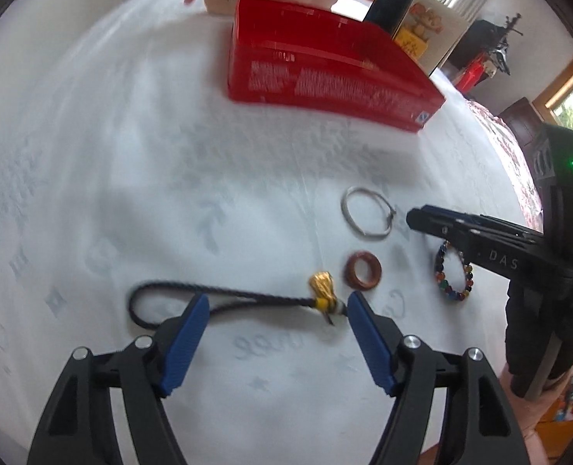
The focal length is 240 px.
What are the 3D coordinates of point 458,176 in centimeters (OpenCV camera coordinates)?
(23.9, -7.8, 26.0)

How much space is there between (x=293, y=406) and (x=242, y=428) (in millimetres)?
37

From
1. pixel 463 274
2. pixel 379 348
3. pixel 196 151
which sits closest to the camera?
pixel 379 348

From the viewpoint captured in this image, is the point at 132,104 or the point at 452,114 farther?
the point at 452,114

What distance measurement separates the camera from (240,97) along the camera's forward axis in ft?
0.650

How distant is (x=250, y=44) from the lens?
146 millimetres

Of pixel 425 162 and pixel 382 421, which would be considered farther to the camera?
pixel 425 162

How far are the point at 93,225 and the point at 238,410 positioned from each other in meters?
0.162

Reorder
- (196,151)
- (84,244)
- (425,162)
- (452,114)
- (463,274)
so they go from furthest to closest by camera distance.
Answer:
1. (452,114)
2. (425,162)
3. (463,274)
4. (196,151)
5. (84,244)

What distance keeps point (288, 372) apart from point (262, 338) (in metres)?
0.028

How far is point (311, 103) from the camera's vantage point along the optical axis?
21.6 centimetres

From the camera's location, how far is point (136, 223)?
14.2 cm

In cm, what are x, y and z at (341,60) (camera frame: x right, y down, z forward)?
(5.1, -15.4, 16.9)

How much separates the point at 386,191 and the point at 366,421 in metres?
0.197

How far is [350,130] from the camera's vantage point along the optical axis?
0.227m

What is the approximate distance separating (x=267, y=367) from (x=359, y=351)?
0.066 meters

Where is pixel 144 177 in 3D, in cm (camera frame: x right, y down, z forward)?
(-10.8, -4.3, 15.5)

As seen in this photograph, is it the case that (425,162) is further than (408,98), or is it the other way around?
(425,162)

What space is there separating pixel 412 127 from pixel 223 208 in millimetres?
256

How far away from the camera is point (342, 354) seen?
14.4 centimetres

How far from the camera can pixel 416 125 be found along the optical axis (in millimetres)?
251

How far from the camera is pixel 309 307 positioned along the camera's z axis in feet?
0.493

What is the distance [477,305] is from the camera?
0.189 m
